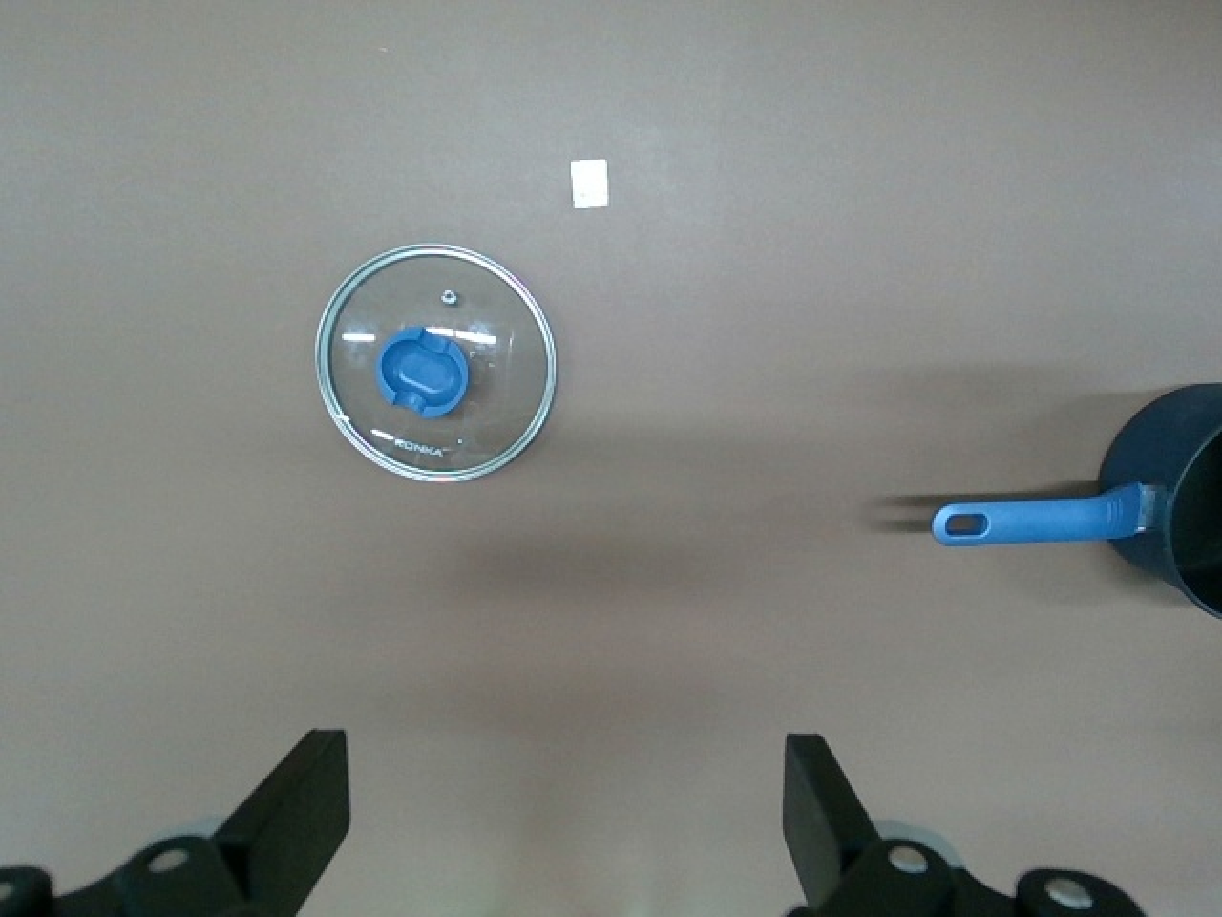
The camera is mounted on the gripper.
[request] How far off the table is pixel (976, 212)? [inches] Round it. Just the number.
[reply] 0
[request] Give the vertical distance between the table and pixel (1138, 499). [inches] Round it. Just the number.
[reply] 3
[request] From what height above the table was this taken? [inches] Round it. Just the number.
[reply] 21
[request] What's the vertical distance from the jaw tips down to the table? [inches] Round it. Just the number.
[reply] 16
